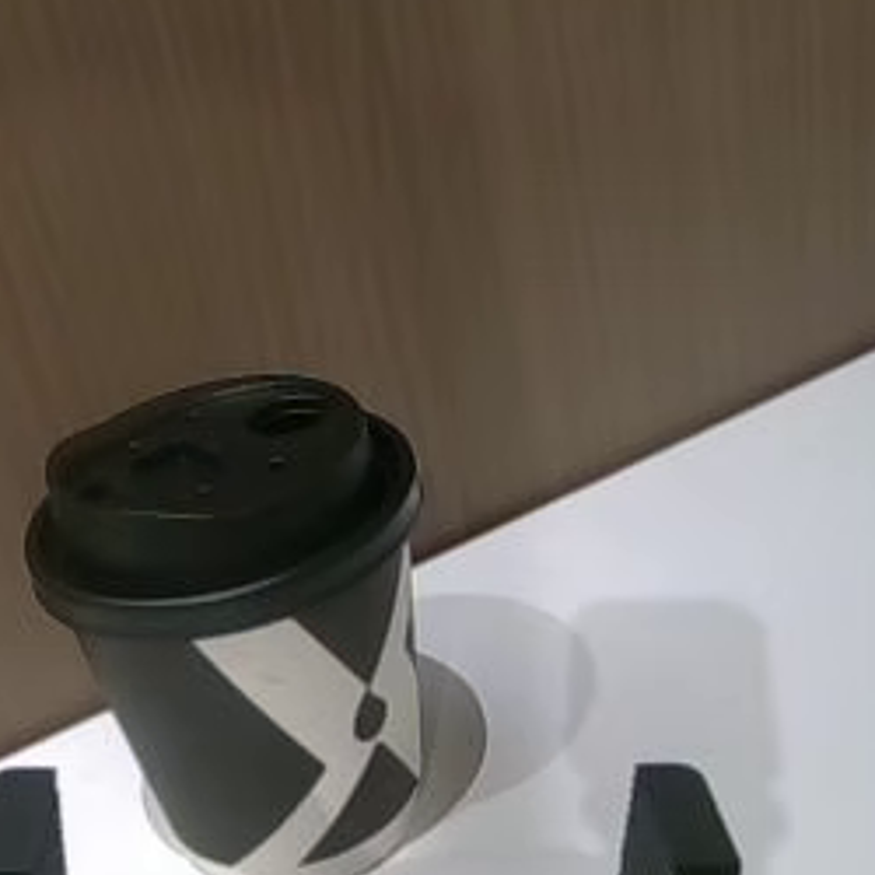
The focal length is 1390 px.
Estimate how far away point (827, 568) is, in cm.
38.5
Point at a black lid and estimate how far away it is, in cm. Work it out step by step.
Location: (215, 505)
Edges: (30, 554), (410, 459)
Size in the image = sqrt((410 - 30)**2 + (554 - 459)**2) = 392 px
Real size ~ 8.3 cm
Distance = focal length * real size / size in the image = 1390 * 8.3 / 392 = 29.4 cm
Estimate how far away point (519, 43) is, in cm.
38.4
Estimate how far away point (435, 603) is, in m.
0.415
